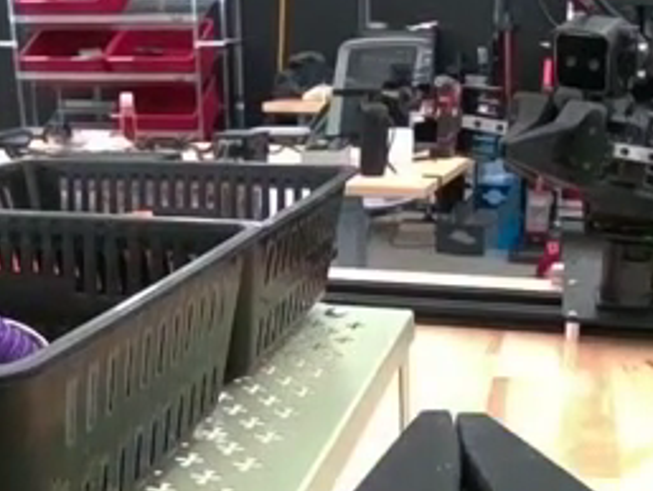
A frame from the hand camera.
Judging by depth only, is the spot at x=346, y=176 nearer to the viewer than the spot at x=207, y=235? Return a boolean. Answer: false
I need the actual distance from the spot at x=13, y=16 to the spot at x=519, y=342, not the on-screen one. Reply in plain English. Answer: Approximately 493.2 centimeters.
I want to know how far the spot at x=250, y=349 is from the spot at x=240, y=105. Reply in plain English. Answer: Around 478.5 centimeters.
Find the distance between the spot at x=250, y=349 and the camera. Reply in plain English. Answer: The spot at x=250, y=349 sits about 26.1 centimeters away.
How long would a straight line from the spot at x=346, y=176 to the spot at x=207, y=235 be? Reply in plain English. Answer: It's about 10.1 centimeters.
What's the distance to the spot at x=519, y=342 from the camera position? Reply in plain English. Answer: The spot at x=519, y=342 sits about 73.0 centimeters away.
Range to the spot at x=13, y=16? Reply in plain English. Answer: 502.3 centimeters.
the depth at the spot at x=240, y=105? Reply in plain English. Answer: It's roughly 494.8 centimeters from the lens.
